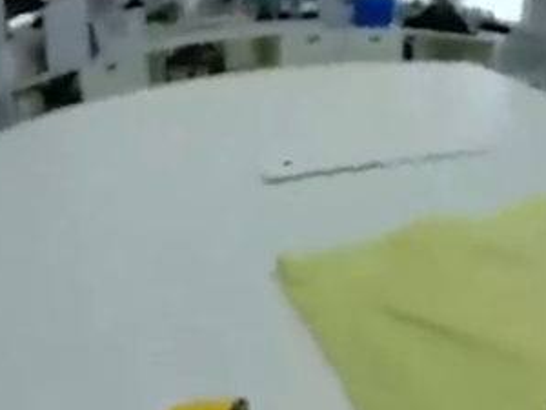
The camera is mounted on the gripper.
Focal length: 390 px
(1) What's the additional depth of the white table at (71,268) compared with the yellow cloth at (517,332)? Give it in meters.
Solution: 0.111 meters farther.
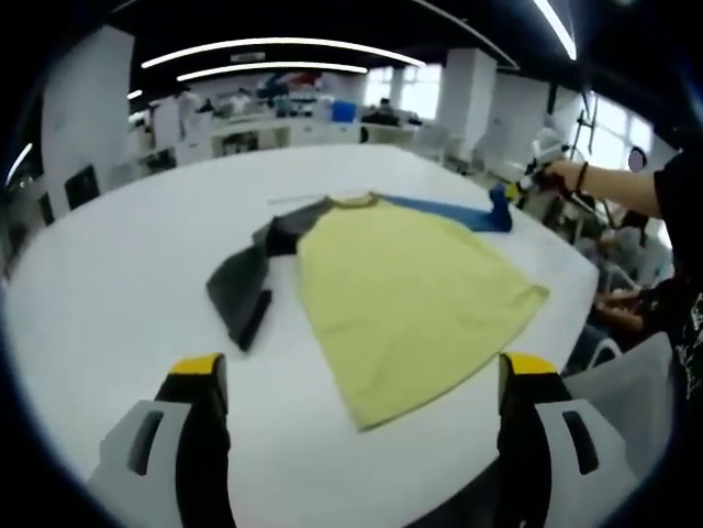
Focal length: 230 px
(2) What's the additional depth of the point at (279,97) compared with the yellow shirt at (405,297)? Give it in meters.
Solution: 4.175 meters farther.
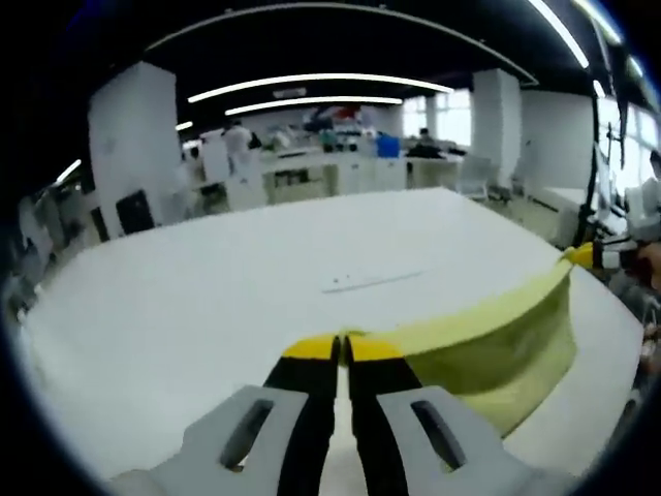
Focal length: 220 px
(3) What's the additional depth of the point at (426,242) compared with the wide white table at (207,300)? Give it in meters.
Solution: 0.166 meters farther.
